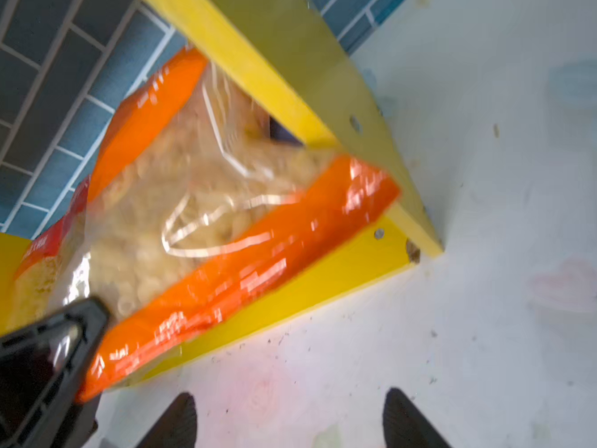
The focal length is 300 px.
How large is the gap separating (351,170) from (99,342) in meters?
0.142

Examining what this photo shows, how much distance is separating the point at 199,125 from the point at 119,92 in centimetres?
31.6

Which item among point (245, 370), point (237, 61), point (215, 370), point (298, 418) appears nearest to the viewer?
point (237, 61)

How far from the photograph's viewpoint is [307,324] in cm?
31.8

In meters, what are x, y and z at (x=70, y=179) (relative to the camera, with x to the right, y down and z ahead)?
(-0.355, -0.064, 0.454)

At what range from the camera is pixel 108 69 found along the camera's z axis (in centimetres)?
36.7

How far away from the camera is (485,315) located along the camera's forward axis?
0.229 metres

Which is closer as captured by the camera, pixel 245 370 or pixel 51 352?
pixel 51 352

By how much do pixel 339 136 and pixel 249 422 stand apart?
0.311 metres

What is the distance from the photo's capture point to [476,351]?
8.86 inches

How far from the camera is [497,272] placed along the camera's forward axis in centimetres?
23.3

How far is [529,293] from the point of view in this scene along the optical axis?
218mm

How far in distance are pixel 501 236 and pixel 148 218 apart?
0.247 metres

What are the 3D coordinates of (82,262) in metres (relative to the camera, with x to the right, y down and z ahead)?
(-0.114, 0.020, 0.154)

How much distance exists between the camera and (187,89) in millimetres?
181

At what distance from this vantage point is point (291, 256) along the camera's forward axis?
124 mm

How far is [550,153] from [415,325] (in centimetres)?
15.9

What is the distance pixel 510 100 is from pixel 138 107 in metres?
0.295

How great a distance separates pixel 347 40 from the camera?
425 mm

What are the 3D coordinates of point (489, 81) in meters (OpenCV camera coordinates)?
(0.170, -0.119, 0.282)

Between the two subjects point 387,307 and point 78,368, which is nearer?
point 78,368

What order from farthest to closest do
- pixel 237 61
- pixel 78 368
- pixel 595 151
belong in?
pixel 595 151 > pixel 78 368 > pixel 237 61

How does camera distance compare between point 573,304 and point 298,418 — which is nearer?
point 573,304
